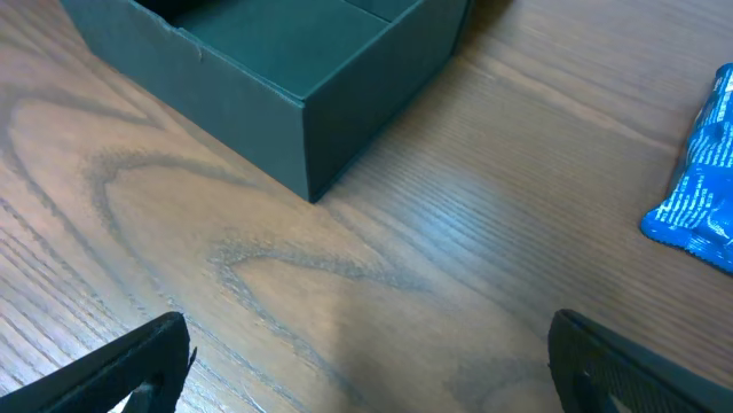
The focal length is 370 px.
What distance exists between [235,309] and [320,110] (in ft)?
0.345

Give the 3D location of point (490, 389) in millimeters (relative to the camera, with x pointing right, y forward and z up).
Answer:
(60, 174, -87)

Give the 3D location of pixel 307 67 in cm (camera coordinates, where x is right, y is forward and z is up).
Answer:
(-4.1, 27.5, 10.2)

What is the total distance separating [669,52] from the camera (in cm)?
32.7

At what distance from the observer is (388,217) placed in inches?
8.56

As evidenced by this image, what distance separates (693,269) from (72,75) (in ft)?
1.370

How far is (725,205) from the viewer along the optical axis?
8.16 inches

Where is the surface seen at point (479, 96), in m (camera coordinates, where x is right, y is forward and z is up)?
(0.087, 0.277, 0.080)

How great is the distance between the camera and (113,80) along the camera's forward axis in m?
0.255

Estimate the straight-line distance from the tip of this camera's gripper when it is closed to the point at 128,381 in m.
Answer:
0.051

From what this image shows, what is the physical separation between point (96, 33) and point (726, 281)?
41.4cm

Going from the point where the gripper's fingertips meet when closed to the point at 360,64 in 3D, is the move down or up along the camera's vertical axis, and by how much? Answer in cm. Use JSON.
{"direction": "up", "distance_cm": 10.0}

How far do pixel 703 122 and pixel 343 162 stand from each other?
24.5 centimetres

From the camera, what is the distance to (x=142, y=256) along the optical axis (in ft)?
0.635

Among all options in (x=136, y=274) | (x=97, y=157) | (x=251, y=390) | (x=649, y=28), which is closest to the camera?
(x=251, y=390)

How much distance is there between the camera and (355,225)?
8.38 inches

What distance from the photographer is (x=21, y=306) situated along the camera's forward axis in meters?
0.176

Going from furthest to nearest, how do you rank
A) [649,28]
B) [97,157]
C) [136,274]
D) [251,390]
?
[649,28], [97,157], [136,274], [251,390]

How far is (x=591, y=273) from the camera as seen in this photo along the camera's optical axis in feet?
0.686

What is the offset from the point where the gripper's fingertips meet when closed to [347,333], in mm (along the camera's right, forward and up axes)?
(-7, 87, -28)

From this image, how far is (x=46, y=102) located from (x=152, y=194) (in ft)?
0.358

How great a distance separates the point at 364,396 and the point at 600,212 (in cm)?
18.1

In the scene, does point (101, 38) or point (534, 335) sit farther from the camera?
point (101, 38)

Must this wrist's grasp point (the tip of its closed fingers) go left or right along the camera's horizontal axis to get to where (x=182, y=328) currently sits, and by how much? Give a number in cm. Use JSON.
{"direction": "left", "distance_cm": 4.6}

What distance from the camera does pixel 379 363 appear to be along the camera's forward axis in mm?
176

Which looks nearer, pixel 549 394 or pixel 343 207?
pixel 549 394

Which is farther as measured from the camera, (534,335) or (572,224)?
(572,224)
